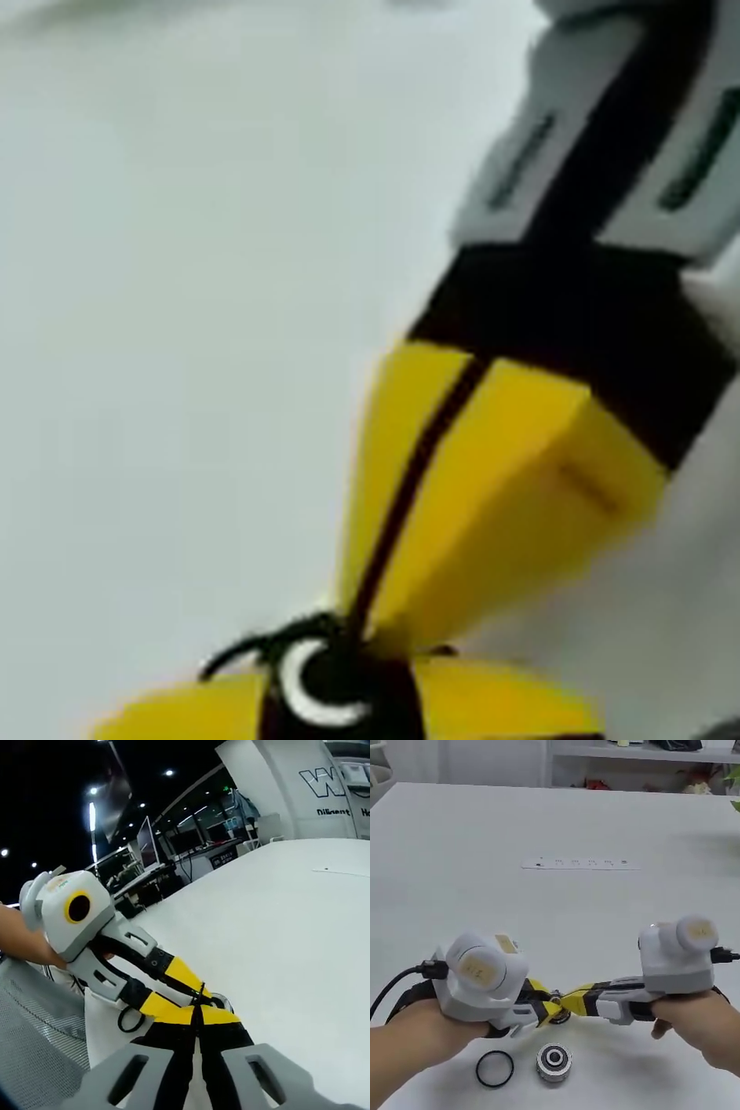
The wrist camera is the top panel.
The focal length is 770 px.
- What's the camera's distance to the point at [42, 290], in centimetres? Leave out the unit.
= 26.7
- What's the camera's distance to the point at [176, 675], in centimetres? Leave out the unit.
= 14.6
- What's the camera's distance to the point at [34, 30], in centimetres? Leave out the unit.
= 65.5
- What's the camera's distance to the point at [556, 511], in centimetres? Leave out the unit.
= 10.5
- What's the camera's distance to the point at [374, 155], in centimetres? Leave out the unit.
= 33.0
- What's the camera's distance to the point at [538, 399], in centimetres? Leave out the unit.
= 10.5
